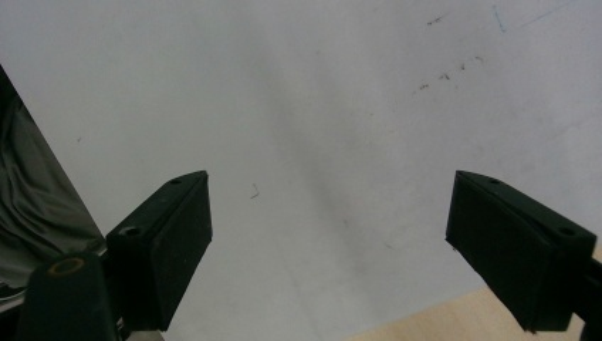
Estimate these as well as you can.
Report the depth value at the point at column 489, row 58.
It's 15.3 cm away.

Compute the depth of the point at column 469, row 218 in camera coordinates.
About 8.9 cm.

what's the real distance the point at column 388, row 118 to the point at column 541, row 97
Roughly 7.6 cm in a straight line.

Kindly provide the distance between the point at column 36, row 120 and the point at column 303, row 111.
About 15.9 cm apart.

